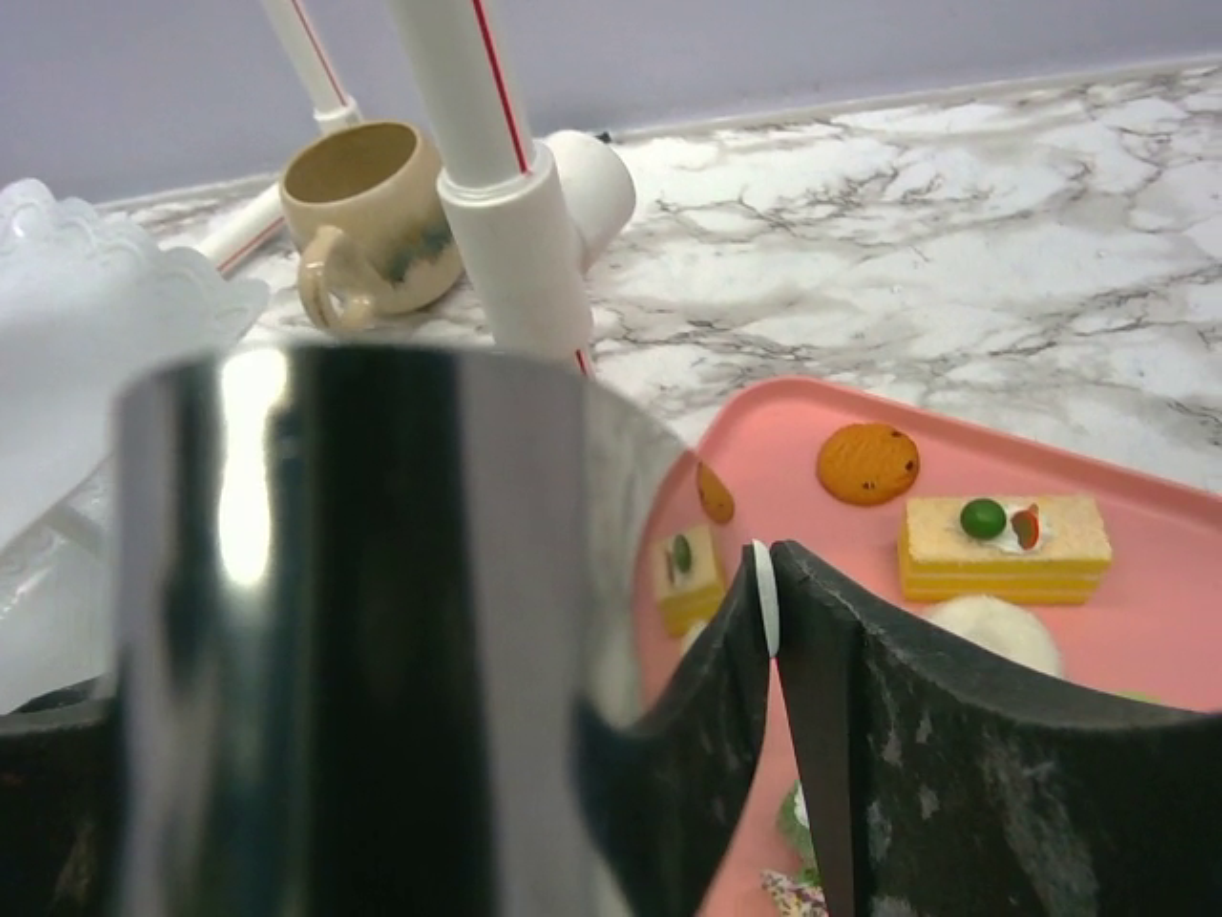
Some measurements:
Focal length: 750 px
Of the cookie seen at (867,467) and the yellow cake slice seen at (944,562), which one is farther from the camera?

The cookie is further away.

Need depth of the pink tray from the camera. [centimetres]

It's 26.1 centimeters away.

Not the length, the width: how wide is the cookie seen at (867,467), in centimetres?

Looks like 4.3 centimeters.

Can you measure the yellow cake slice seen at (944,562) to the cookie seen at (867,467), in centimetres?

Roughly 6.8 centimeters.

